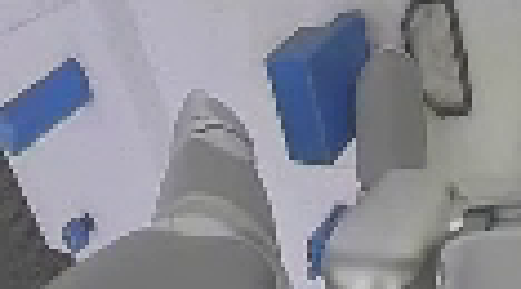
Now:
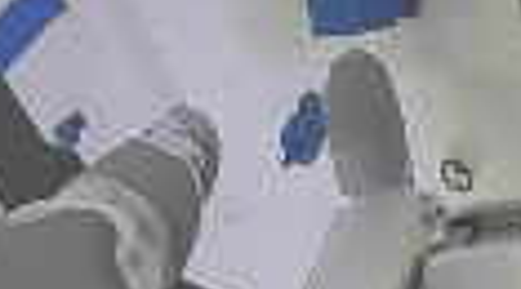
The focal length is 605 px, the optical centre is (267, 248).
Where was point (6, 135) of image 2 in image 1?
[6, 234]
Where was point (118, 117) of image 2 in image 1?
[133, 223]
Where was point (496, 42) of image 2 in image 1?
out of view
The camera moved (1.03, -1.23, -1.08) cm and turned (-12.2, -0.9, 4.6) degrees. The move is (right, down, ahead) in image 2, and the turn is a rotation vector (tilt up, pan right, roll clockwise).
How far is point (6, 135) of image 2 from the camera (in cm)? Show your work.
Match in image 1: (6, 234)
Lens distortion: too large to triangulate
Depth by eye ≈ 50.8 cm
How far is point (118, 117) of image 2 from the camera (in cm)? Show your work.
Match in image 1: (133, 223)
Lens distortion: too large to triangulate
Depth by eye ≈ 27.3 cm
